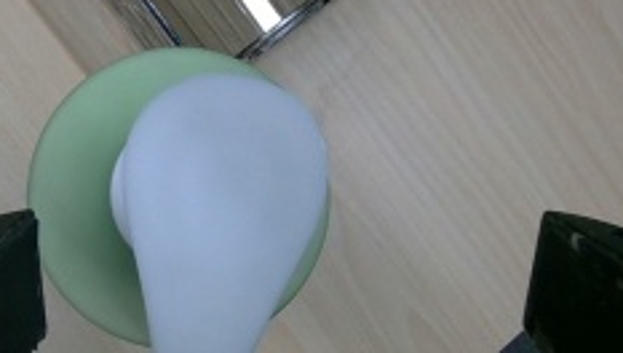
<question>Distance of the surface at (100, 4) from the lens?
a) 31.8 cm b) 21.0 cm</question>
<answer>a</answer>
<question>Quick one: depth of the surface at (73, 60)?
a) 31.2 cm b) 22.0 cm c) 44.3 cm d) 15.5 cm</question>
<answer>a</answer>
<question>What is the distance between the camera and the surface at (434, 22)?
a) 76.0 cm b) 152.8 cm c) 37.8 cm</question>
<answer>c</answer>
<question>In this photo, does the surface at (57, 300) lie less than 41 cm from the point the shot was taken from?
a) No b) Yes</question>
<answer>b</answer>
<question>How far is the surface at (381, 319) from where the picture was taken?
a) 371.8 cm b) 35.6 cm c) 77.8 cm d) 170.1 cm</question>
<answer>b</answer>
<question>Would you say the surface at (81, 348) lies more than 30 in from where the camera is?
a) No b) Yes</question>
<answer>a</answer>
